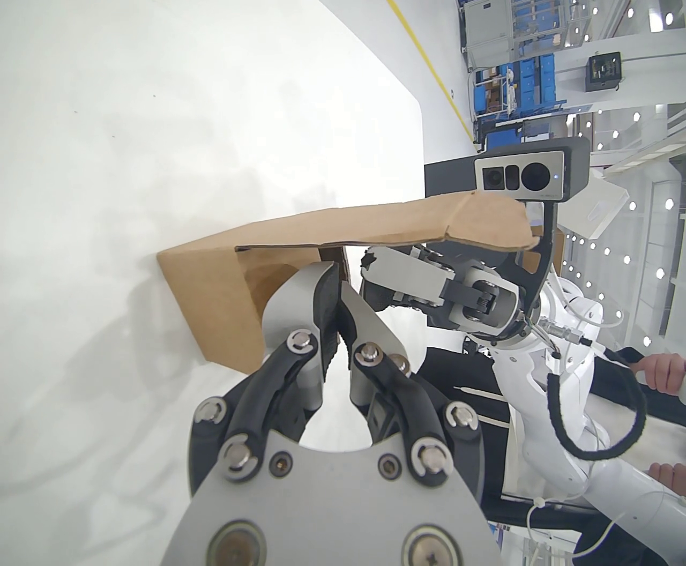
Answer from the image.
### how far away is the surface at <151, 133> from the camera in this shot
About 14.6 centimetres.

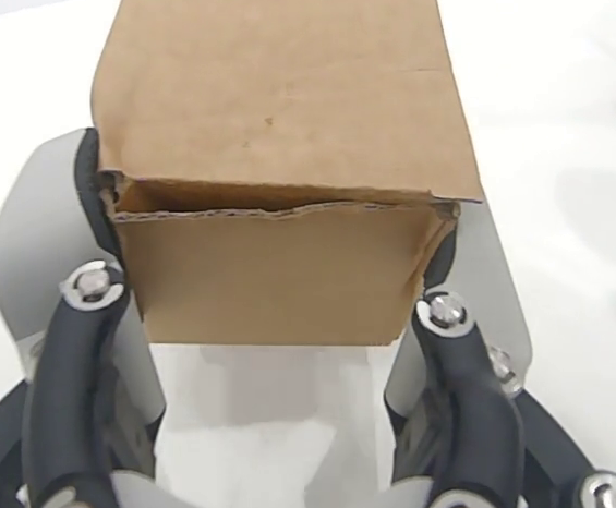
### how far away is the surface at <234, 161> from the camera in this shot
About 10.1 centimetres.

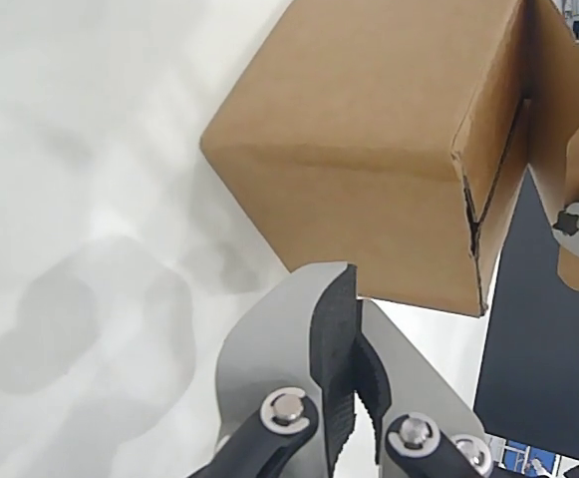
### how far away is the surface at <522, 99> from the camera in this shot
About 15.8 centimetres.

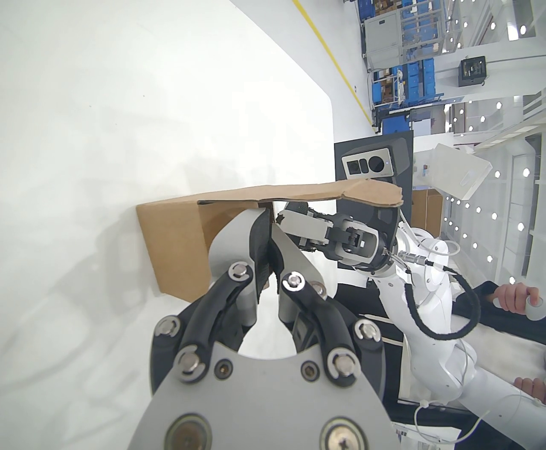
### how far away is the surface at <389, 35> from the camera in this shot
About 437.0 centimetres.

